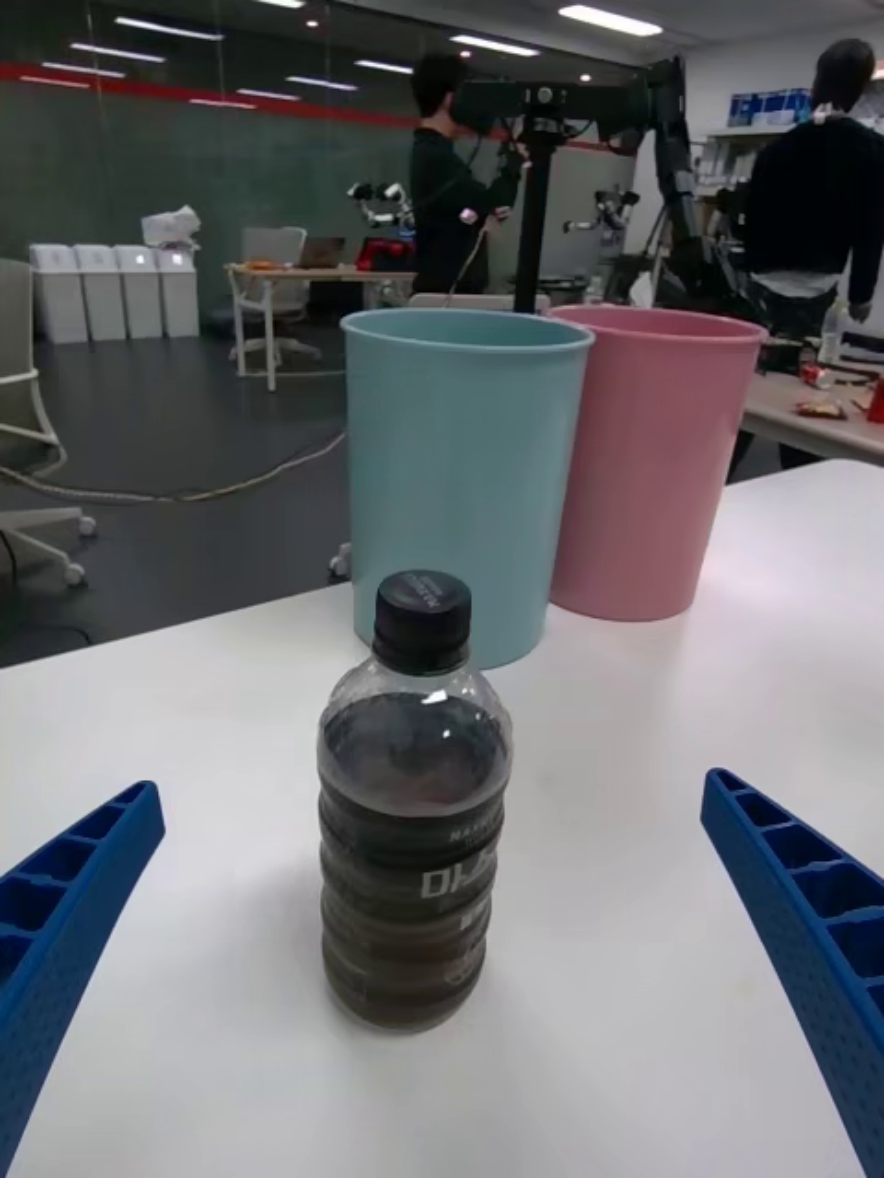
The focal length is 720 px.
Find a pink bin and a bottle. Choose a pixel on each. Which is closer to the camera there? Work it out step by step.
Pink bin: at (658, 424), depth ≈ 50.3 cm
Bottle: at (415, 762), depth ≈ 22.6 cm
Depths: 22.6 < 50.3
Closer: bottle
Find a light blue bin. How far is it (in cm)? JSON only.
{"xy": [468, 448], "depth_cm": 43.0}
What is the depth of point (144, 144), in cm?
575.4
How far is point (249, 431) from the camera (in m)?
3.893
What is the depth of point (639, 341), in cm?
47.9
